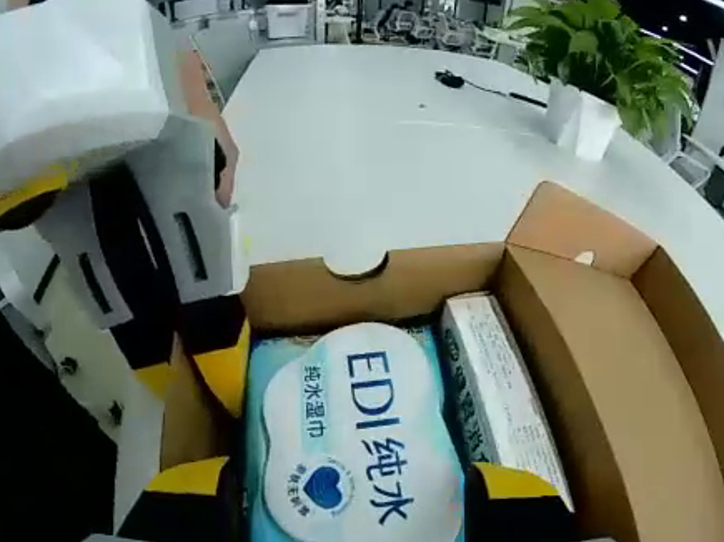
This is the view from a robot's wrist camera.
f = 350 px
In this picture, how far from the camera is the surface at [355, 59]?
103.3 cm

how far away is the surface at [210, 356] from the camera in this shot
12.9 cm

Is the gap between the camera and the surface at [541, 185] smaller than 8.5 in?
Yes

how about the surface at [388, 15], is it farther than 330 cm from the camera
Yes

